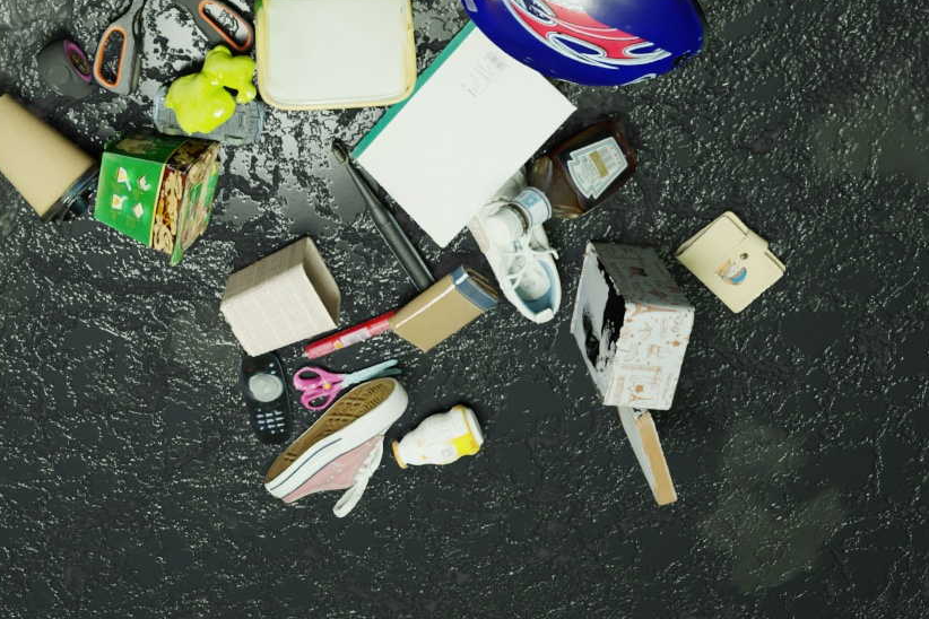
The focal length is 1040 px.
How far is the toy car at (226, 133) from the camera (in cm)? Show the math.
Opposite edges: (152, 107), (264, 125)
Actual size parallel to the image plane ≈ 12.2 cm
Size in the image = sqrt((264 - 152)^2 + (125 - 107)^2) = 113 px
Depth = focal length * actual size / size in the image = 1040 * 12.2 / 113 = 112.3 cm
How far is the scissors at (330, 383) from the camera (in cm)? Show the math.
Opposite edges: (293, 380), (400, 372)
Actual size parallel to the image plane ≈ 13.3 cm
Size in the image = sqrt((400 - 293)^2 + (380 - 372)^2) = 107 px
Depth = focal length * actual size / size in the image = 1040 * 13.3 / 107 = 129.3 cm
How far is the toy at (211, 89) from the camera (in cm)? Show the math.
Opposite edges: (176, 120), (254, 60)
Actual size parallel to the image plane ≈ 10.2 cm
Size in the image = sqrt((254 - 176)^2 + (120 - 60)^2) = 98 px
Depth = focal length * actual size / size in the image = 1040 * 10.2 / 98 = 108.2 cm
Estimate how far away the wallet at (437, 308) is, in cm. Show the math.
Opposite edges: (401, 338), (488, 279)
Actual size parallel to the image plane ≈ 12.3 cm
Size in the image = sqrt((488 - 401)^2 + (338 - 279)^2) = 105 px
Depth = focal length * actual size / size in the image = 1040 * 12.3 / 105 = 121.8 cm
